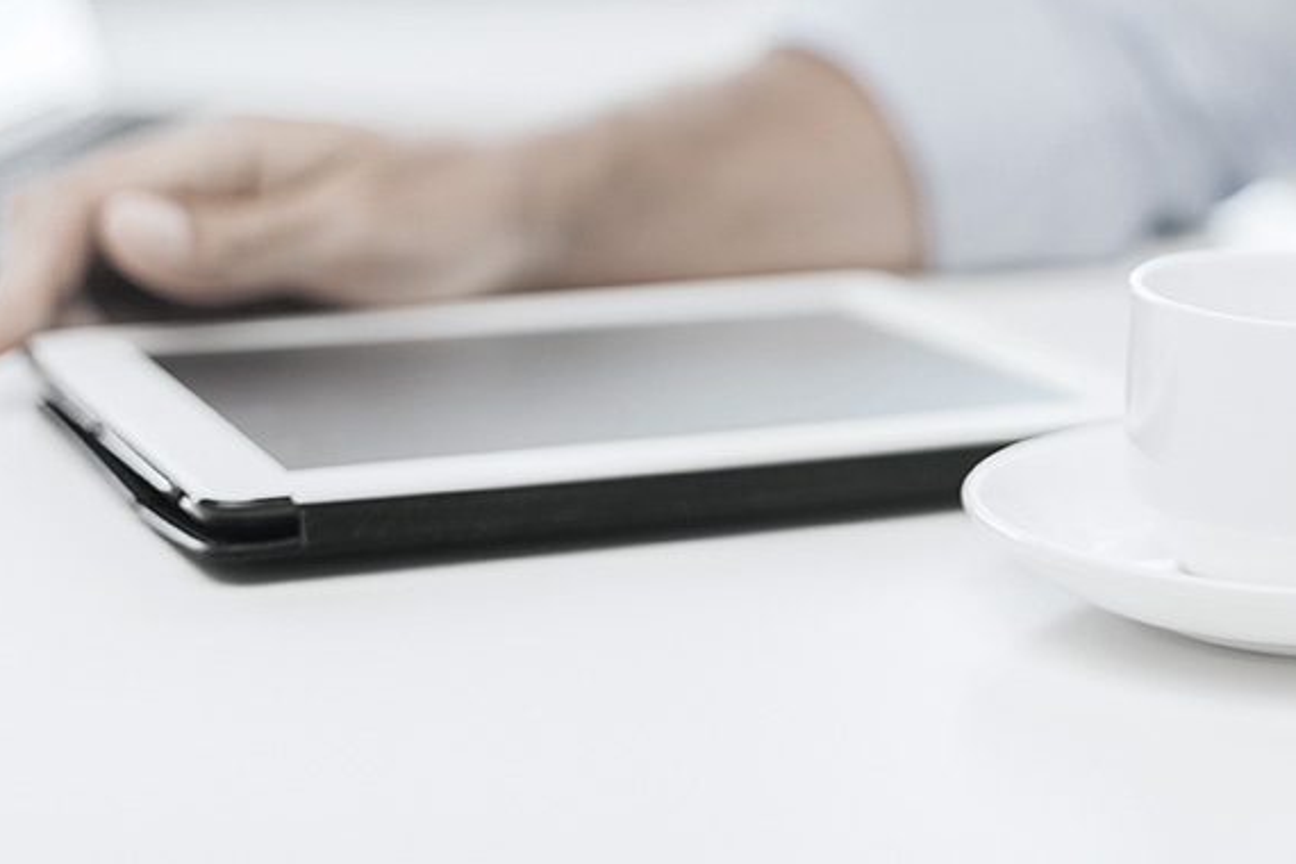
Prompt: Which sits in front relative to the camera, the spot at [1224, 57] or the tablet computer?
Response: the tablet computer

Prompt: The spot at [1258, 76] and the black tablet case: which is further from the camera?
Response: the spot at [1258, 76]

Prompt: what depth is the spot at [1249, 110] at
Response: about 1102 millimetres

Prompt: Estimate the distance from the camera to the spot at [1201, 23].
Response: about 1095 millimetres

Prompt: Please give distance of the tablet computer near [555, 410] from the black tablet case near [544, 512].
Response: about 64 millimetres

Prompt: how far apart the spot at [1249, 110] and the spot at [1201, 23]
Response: about 36 millimetres

